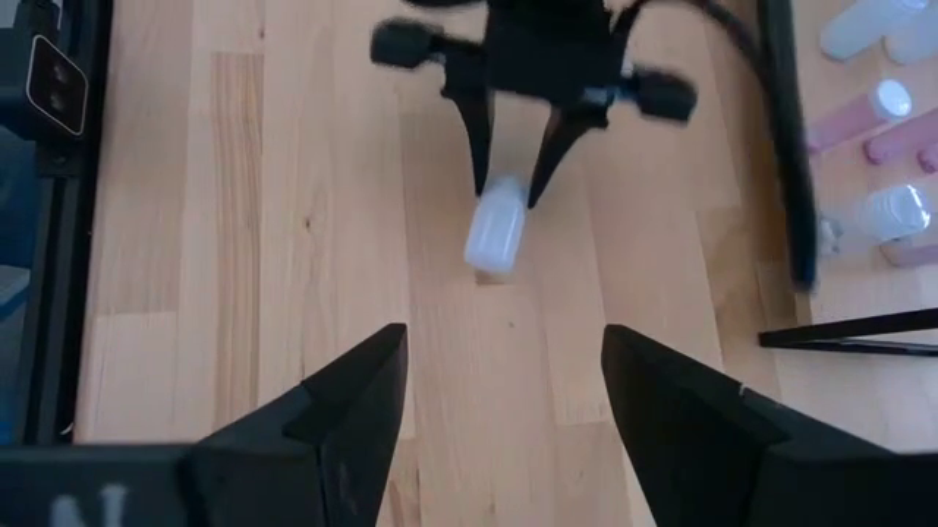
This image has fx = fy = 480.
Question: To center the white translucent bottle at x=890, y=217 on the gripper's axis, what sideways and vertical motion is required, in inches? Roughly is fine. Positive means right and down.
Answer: (10, 1)

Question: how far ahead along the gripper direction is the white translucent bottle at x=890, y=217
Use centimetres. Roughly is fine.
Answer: 19

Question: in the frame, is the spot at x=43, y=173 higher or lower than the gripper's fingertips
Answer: higher

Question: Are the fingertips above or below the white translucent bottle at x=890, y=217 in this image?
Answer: below

